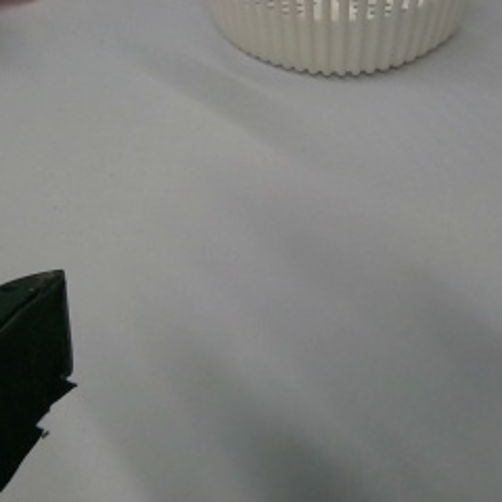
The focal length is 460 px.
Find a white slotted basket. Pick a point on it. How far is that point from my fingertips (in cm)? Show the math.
Where the fingertips would meet: at (280, 277), depth ~ 11.2 cm
White slotted basket: at (329, 36), depth ~ 21.2 cm
Ahead = object depth - fingertip depth = 21.2 - 11.2 = 10.0 cm
Right of the fingertips ~ 3.1 cm
Down from the fingertips ~ -10.7 cm
Distance = sqrt(ahead**2 + right**2 + down**2) = sqrt(10.0**2 + 3.1**2 + (-10.7)**2) = 15.0 cm
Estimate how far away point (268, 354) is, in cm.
15.2
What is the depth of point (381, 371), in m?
0.143
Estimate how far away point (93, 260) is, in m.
0.185
